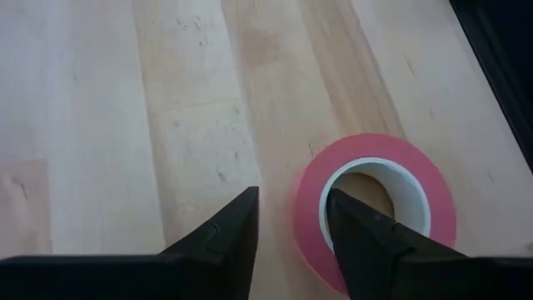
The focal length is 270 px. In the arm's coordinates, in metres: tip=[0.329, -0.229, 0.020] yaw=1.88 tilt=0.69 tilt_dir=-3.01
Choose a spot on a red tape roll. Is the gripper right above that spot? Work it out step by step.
Red tape roll: at (378, 155)
Going straight down, the gripper lands at: (293, 199)
Error right in the picture: about 0.027 m
Error up in the picture: about 0.013 m
Picture right, in the arm's axes = (cos(yaw), sin(yaw)) = (cos(1.88), sin(1.88)) = (-0.304, 0.953)
Picture up, in the arm's axes = (-sin(yaw), cos(yaw)) = (-0.953, -0.304)
Move = error right * picture right + error up * picture up = 0.027 * (-0.304, 0.953) + 0.013 * (-0.953, -0.304) = (-0.021, 0.022) m
New position = tip + move = (0.329, -0.229) + (-0.021, 0.022) = (0.308, -0.207) m
Length of the move = sqrt((-0.021)^2 + 0.022^2) = 0.030 m
Lined up (within 0.02 m)? 0.030 >= 0.02, so no
